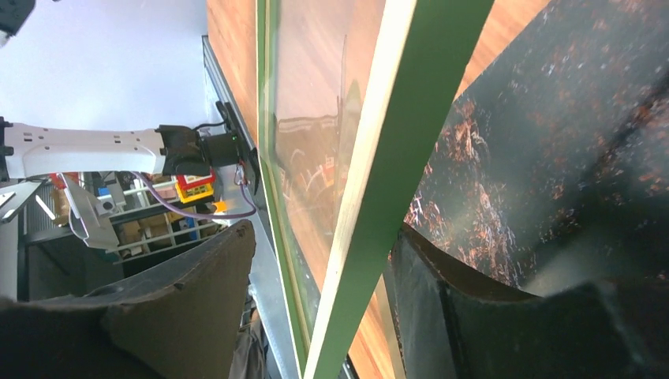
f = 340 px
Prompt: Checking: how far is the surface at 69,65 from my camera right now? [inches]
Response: 27.7

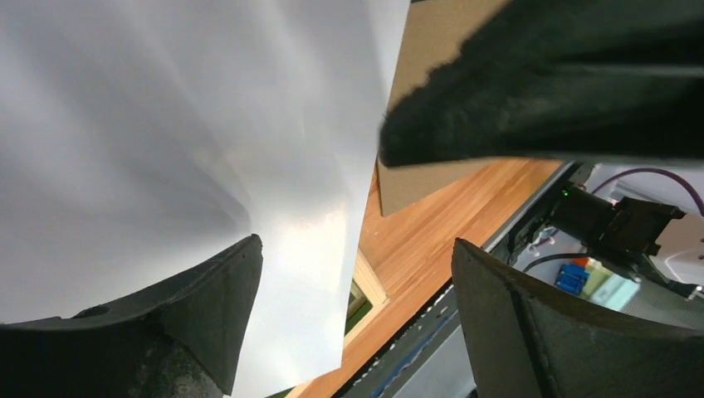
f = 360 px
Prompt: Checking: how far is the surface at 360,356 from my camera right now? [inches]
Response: 13.6

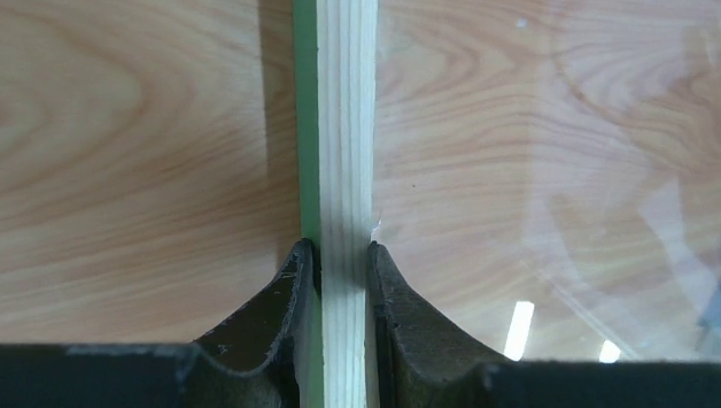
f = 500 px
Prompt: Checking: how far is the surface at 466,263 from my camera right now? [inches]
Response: 7.8

